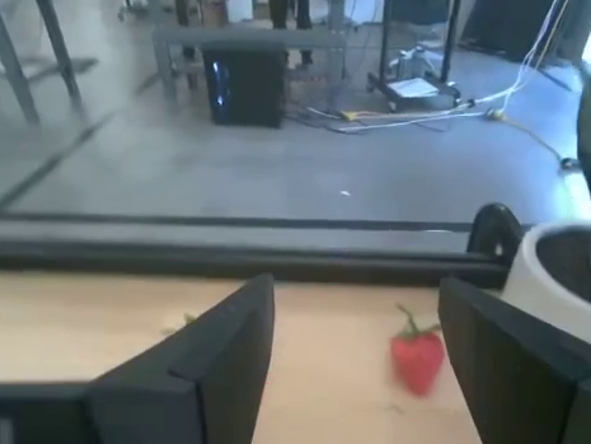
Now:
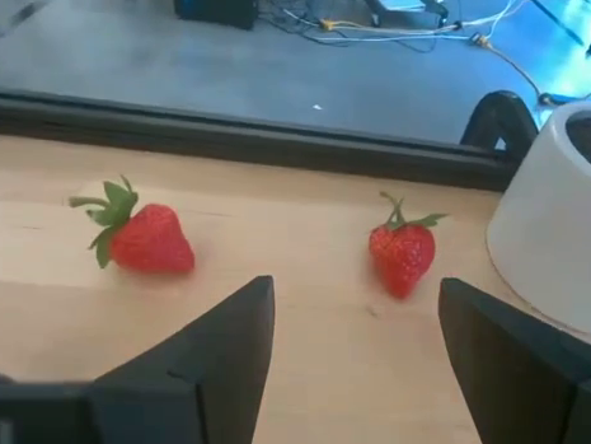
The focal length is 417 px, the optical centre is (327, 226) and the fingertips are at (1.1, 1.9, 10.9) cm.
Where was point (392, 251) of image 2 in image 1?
[408, 357]
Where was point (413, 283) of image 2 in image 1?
[430, 382]
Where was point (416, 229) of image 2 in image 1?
[427, 337]
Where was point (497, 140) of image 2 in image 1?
[496, 245]
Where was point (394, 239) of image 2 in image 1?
[410, 347]
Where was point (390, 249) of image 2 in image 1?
[407, 356]
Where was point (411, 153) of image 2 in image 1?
[423, 266]
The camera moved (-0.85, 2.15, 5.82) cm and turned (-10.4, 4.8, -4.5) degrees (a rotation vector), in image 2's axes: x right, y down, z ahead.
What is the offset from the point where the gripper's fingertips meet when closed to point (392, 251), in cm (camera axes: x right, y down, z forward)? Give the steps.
Match in image 1: (408, 357)
Lens distortion: small
Corrected for the turn = (408, 357) rotated by (10.4, -4.8, 4.5) degrees = (363, 281)
Shift in y = 281 − 251 = 30 px
Pixels from centre = 281 − 226 = 55 px
Depth = (focal length × move down − pixels from centre × move ahead) / shift = (417 × 2.15 − 55 × 5.82) / 30 = (896.55 − 320.1) / 30 = 576.45 / 30 = 19.2 cm
Right of the camera = (x − centre x) × depth / focal length = (392 − 327) × 19.2 / 417 = 3.0 cm
Down from the camera = (y − centre y) × depth / focal length = (251 − 226) × 19.2 / 417 = 1.2 cm
From the fingertips = (right, down, depth) − fingertips = (3.0, 1.2, 19.2) − (1.1, 1.9, 10.9) = (1.9, -0.7, 8.3) cm
Is that point where the fingertips would close? no
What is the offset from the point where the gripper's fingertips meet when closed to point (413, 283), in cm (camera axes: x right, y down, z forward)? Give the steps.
Match in image 1: (430, 382)
Lens distortion: small
Corrected for the turn = (430, 382) rotated by (10.4, -4.8, 4.5) degrees = (381, 304)
Shift in x = 381 − 413 = -32 px
Pixels from centre = 381 − 327 = 54 px
Depth = (focal length × move right − pixels from centre × move ahead) / shift = (417 × (-0.85) − 54 × 5.82) / (-32) = (-354.45 − 314.28) / (-32) = -668.73 / (-32) = 20.9 cm
Right of the camera = (x − centre x) × depth / focal length = (413 − 327) × 20.9 / 417 = 4.3 cm
Down from the camera = (y − centre y) × depth / focal length = (283 − 226) × 20.9 / 417 = 2.9 cm
From the fingertips = (right, down, depth) − fingertips = (4.3, 2.9, 20.9) − (1.1, 1.9, 10.9) = (3.2, 1.0, 10.0) cm
Is that point where the fingertips would close? no
